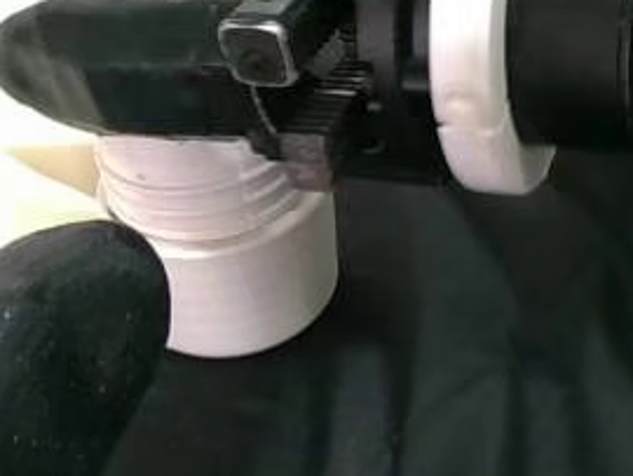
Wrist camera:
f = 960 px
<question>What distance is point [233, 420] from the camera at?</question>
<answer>21.1 cm</answer>
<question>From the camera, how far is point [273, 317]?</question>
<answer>21.7 cm</answer>
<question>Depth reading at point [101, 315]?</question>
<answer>8.6 cm</answer>
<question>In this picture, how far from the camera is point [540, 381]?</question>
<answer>20.8 cm</answer>
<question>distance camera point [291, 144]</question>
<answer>16.6 cm</answer>
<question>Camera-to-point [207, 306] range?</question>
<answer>21.2 cm</answer>
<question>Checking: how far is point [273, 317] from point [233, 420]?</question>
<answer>2.4 cm</answer>
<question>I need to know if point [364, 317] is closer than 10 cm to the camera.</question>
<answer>No</answer>
